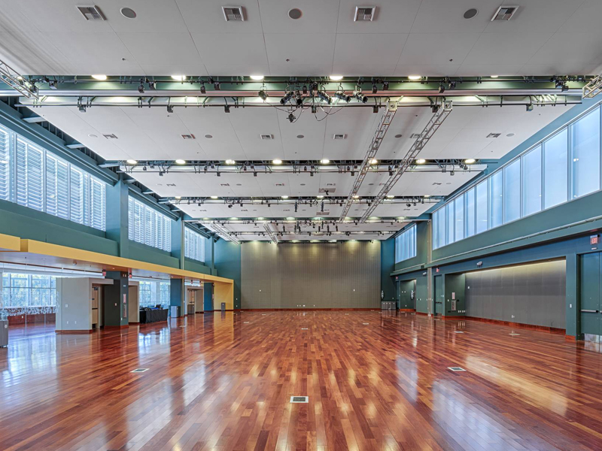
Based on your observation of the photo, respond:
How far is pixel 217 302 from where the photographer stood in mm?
37875

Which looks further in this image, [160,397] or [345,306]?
[345,306]

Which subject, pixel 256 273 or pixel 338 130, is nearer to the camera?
pixel 338 130

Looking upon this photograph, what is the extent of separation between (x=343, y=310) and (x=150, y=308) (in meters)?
18.5

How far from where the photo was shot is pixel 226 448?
4023 mm

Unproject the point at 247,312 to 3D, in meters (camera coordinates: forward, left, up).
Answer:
(35.81, 4.52, -7.40)

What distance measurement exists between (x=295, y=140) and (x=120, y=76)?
492 cm

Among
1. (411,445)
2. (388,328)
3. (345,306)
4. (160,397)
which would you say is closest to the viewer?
(411,445)

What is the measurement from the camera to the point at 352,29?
704 centimetres

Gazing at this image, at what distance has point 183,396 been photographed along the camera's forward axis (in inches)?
238

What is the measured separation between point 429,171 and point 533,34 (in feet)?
29.9

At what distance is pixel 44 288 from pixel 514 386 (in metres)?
24.9

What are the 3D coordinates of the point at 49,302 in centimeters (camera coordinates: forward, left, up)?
(2427, 1453, -445)

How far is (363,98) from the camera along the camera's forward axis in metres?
9.29

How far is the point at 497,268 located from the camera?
65.7 ft

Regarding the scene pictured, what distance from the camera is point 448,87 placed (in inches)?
363

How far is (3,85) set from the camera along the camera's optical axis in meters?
9.52

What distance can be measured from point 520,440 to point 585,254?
10731 mm

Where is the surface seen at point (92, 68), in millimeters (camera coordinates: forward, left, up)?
(8367, 4141, 3123)

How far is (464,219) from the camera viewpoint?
21.8m

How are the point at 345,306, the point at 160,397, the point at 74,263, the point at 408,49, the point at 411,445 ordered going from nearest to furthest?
1. the point at 411,445
2. the point at 160,397
3. the point at 408,49
4. the point at 74,263
5. the point at 345,306

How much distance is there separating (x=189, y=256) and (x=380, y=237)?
15.6 meters

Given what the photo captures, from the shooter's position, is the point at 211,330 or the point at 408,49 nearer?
the point at 408,49
